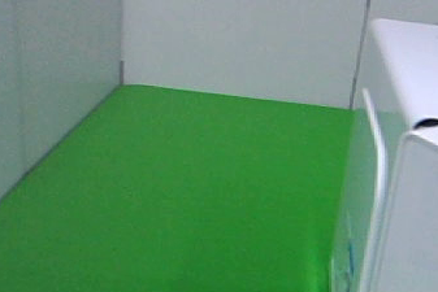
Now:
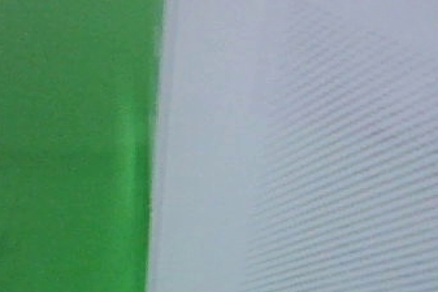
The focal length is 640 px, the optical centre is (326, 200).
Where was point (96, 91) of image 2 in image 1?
[289, 239]
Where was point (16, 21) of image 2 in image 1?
[231, 179]
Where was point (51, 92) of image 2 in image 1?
[257, 239]
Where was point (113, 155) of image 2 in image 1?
out of view
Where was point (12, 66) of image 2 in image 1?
[229, 217]
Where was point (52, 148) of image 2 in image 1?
[259, 286]
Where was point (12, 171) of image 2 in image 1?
out of view
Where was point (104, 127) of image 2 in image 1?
[296, 270]
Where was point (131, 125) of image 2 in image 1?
[316, 268]
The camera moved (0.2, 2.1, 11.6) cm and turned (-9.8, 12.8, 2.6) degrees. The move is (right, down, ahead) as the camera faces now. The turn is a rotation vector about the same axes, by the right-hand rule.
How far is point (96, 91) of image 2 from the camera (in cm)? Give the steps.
In image 1: (289, 239)
Lens distortion: small
With the camera's turn undone = (289, 239) rotated by (9.8, -12.8, -2.6) degrees = (140, 133)
Parallax in x = 140 − 96 = 44 px
Pixels from centre = 140 − 326 = -186 px
Depth = (focal length × move right − pixels from centre × move ahead) ÷ parallax = (640 × 0.2 − (-186) × 11.6) ÷ 44 = (128 − (-2157.6)) ÷ 44 = 2285.6 ÷ 44 = 51.9 cm
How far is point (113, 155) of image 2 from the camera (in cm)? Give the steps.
In image 1: out of view, so can't triangulate
Depth ≈ 45.9 cm
